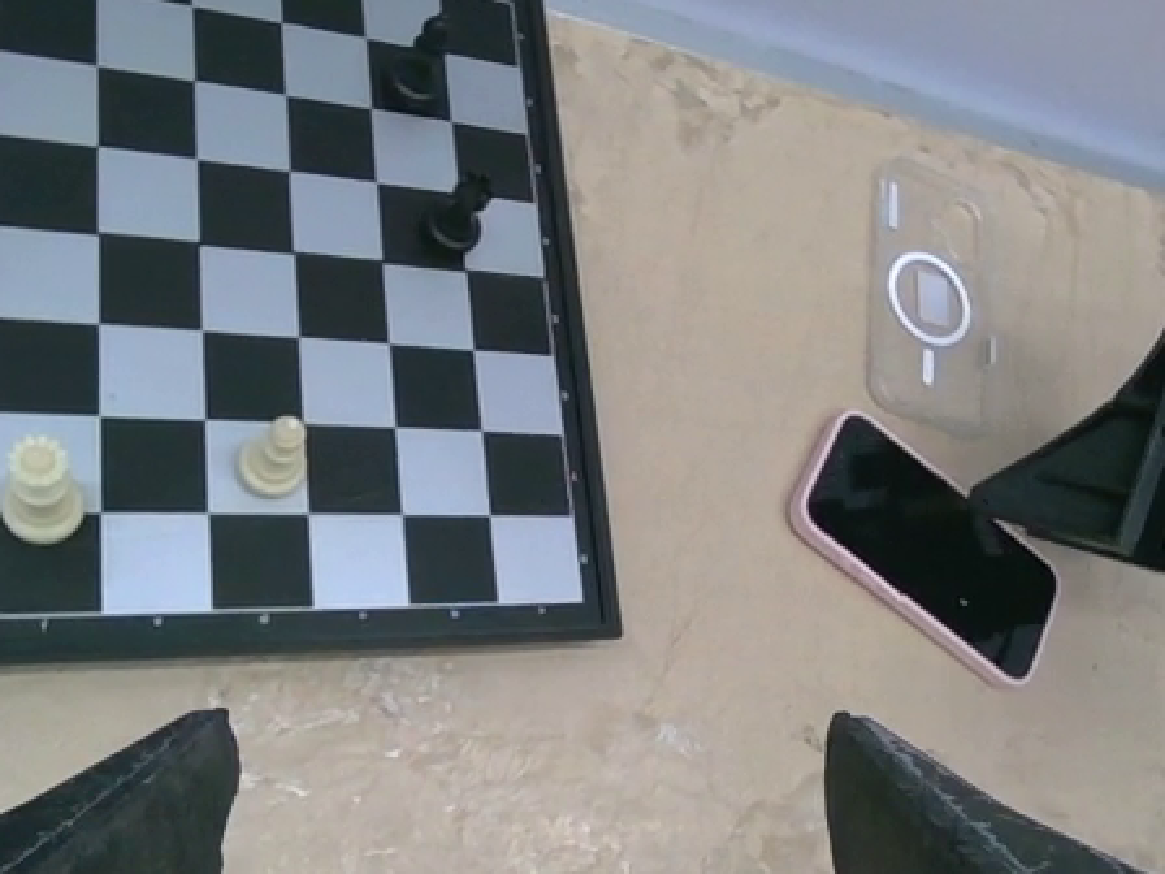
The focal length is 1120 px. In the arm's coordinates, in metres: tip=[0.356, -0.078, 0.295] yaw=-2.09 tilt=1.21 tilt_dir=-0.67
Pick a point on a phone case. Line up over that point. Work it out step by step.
Phone case: at (828, 547)
Spot straight below the gripper: (254, 866)
Gap right in the picture ≈ 0.243 m
Gap up in the picture ≈ 0.151 m
Picture right, in the arm's axes = (cos(yaw), sin(yaw)) = (cos(-2.09), sin(-2.09)) = (-0.496, -0.868)
Picture up, in the arm's axes = (-sin(yaw), cos(yaw)) = (0.868, -0.496)
Move = gap right × picture right + gap up × picture up = 0.243 × (-0.496, -0.868) + 0.151 × (0.868, -0.496) = (0.011, -0.286) m
New position = tip + move = (0.356, -0.078) + (0.011, -0.286) = (0.367, -0.364) m
Length of the move = √(0.011² + (-0.286)²) = 0.286 m
Already lined up (within 0.02 m)? 0.286 ≥ 0.02, so no
